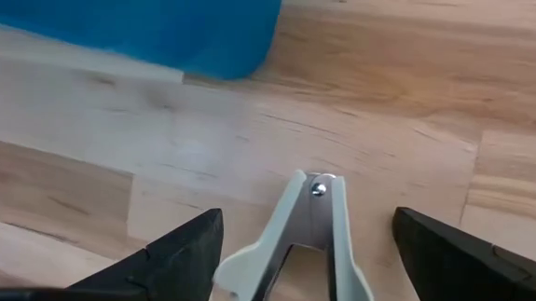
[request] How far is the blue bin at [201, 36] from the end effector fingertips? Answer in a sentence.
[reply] The separation between the fingertips and the blue bin at [201, 36] measures 9.0 centimeters.
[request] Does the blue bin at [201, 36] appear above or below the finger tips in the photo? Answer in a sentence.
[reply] The blue bin at [201, 36] appears above the finger tips in the photo.
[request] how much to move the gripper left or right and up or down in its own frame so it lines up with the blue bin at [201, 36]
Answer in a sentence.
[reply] It's 4.7 centimeters to the left and 6.3 centimeters up in the gripper's frame.
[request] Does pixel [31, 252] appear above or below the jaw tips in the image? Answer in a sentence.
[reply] Pixel [31, 252] appears below the jaw tips in the image.
